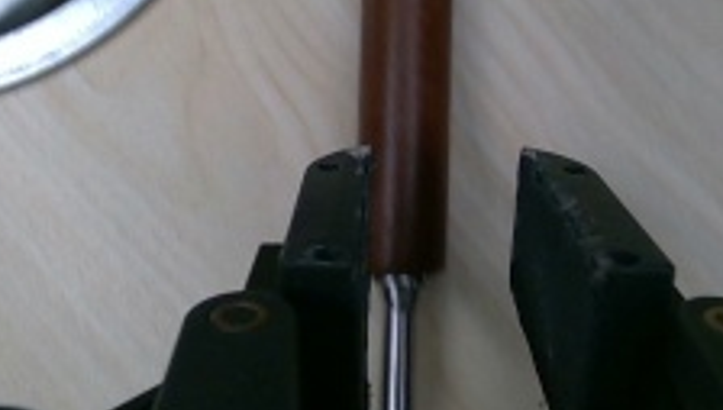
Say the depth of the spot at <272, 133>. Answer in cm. Around 14.3 cm
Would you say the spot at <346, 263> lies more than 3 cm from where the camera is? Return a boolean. True
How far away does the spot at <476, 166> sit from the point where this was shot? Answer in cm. Around 14.1 cm
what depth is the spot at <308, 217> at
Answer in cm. Around 8.2 cm
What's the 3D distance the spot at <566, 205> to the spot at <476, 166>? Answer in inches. Around 2.3 in
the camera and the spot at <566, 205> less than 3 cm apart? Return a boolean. False
